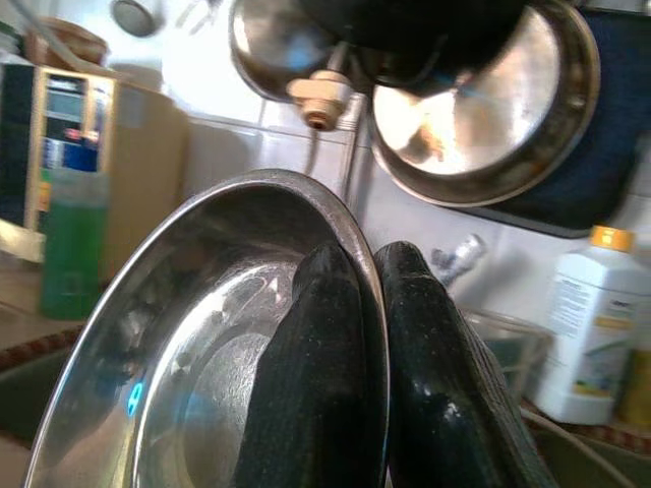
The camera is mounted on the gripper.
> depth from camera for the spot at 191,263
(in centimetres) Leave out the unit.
17.9
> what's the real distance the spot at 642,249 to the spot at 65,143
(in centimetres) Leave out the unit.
73.4
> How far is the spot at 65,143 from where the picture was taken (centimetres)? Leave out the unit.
53.0
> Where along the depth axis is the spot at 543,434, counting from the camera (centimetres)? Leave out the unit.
44.4
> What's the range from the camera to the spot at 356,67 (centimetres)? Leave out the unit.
45.4
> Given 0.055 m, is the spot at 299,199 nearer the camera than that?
nope
